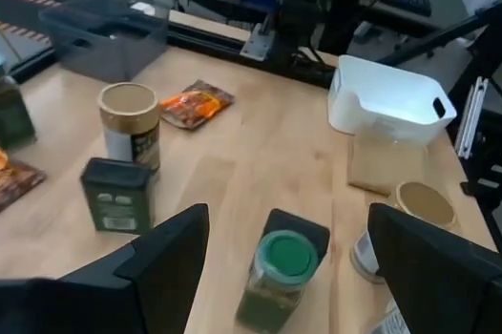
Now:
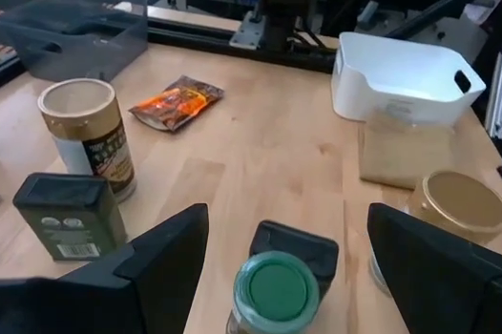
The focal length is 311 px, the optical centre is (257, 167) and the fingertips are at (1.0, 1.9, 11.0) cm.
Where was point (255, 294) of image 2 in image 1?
[273, 257]
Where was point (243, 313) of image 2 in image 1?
[265, 269]
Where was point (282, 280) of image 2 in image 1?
[292, 249]
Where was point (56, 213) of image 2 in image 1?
[112, 190]
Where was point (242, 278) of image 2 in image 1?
[264, 245]
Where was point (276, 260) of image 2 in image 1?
[288, 235]
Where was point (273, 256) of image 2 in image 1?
[286, 233]
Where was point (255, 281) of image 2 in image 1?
[273, 248]
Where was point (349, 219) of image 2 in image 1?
[336, 216]
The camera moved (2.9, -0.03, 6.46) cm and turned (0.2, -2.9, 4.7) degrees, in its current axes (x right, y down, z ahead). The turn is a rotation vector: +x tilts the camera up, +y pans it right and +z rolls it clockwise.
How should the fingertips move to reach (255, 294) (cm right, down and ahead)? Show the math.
In image 1: (273, 257)
Lens distortion: small
With the camera's turn undone = (273, 257) rotated by (-0.2, 2.9, -4.7) degrees = (296, 256)
Parallax in x = 296 − 255 = 41 px
Pixels from centre = 296 − 257 = 39 px
Depth = (focal length × move right − pixels from centre × move ahead) ÷ parallax = (311 × 2.9 − 39 × 6.46) ÷ 41 = (901.9 − 251.94) ÷ 41 = 649.96 ÷ 41 = 15.9 cm
Right of the camera = (x − centre x) × depth ÷ focal length = (255 − 257) × 15.9 ÷ 311 = -0.1 cm
Down from the camera = (y − centre y) × depth ÷ focal length = (294 − 167) × 15.9 ÷ 311 = 6.5 cm
Offset = (right, down, depth) − fingertips = (-0.1, 6.5, 15.9) − (1.0, 1.9, 11.0) = (-1.1, 4.6, 4.9) cm
Between the fingers? no
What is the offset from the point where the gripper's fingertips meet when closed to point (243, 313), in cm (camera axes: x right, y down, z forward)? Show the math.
In image 1: (265, 269)
Lens distortion: small
With the camera's turn undone = (265, 269) rotated by (-0.2, 2.9, -4.7) degrees = (289, 269)
Parallax in x = 289 − 243 = 46 px
Pixels from centre = 289 − 257 = 32 px
Depth = (focal length × move right − pixels from centre × move ahead) ÷ parallax = (311 × 2.9 − 32 × 6.46) ÷ 46 = (901.9 − 206.72) ÷ 46 = 695.18 ÷ 46 = 15.1 cm
Right of the camera = (x − centre x) × depth ÷ focal length = (243 − 257) × 15.1 ÷ 311 = -0.7 cm
Down from the camera = (y − centre y) × depth ÷ focal length = (313 − 167) × 15.1 ÷ 311 = 7.1 cm
Offset = (right, down, depth) − fingertips = (-0.7, 7.1, 15.1) − (1.0, 1.9, 11.0) = (-1.7, 5.2, 4.1) cm
Between the fingers? no
